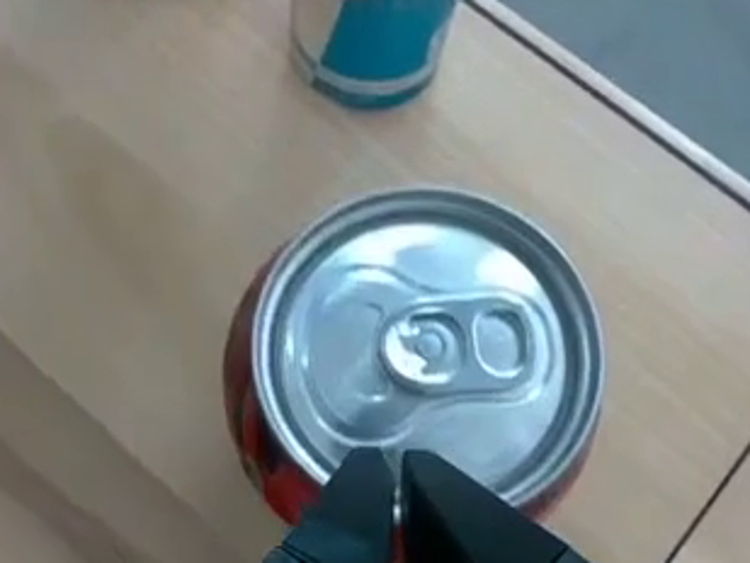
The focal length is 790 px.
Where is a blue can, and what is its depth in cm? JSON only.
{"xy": [377, 13], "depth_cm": 22.3}
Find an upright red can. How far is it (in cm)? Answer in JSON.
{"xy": [418, 379], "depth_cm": 12.0}
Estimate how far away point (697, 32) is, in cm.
136.1
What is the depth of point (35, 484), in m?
0.279
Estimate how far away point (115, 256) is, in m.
0.255
